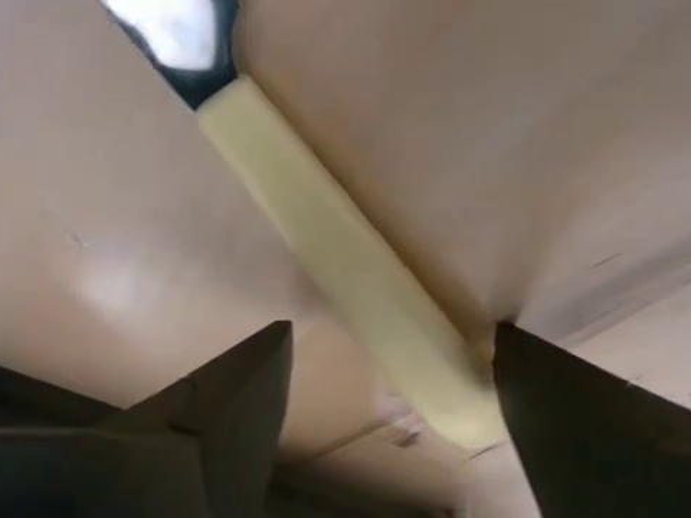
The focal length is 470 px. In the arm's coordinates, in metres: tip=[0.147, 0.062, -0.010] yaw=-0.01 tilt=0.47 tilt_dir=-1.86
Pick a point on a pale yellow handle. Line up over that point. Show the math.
Pale yellow handle: pixel (396, 321)
Spot straight below the gripper: (400, 341)
Gap right in the picture ≈ -0.001 m
Gap up in the picture ≈ 0.017 m
Picture right, in the arm's axes = (cos(yaw), sin(yaw)) = (cos(-0.01), sin(-0.01)) = (1.000, -0.010)
Picture up, in the arm's axes = (-sin(yaw), cos(yaw)) = (0.010, 1.000)
Move = gap right × picture right + gap up × picture up = -0.001 × (1.000, -0.010) + 0.017 × (0.010, 1.000) = (-0.001, 0.017) m
New position = tip + move = (0.147, 0.062) + (-0.001, 0.017) = (0.146, 0.079) m
Distance to move = √((-0.001)² + 0.017²) = 0.017 m
Already lined up (within 0.02 m)? 0.017 < 0.02, so yes
